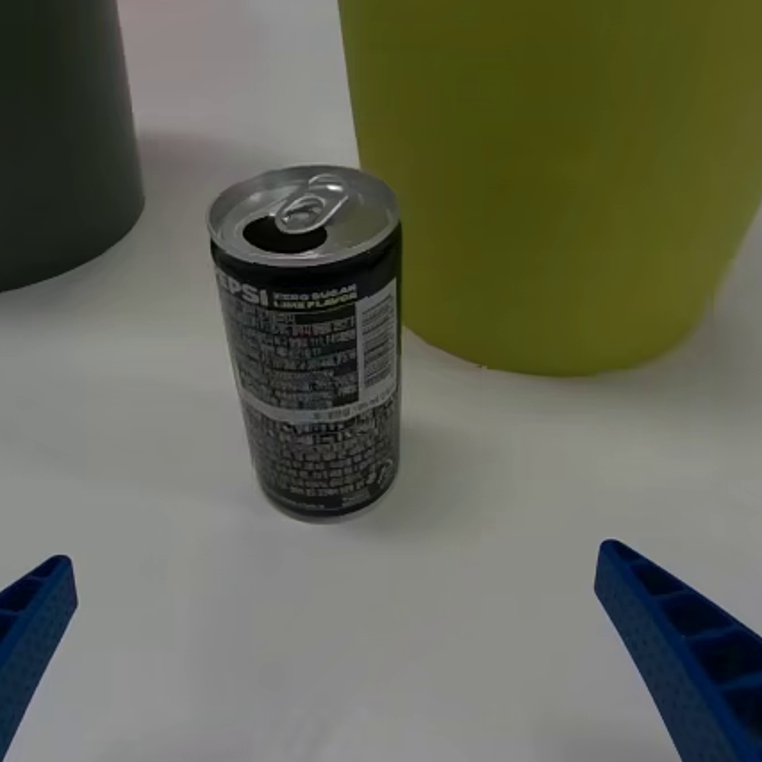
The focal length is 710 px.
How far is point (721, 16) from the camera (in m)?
0.181
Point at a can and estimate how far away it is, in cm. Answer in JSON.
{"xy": [306, 339], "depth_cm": 18.2}
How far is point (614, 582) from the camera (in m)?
0.132
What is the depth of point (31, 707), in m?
0.188
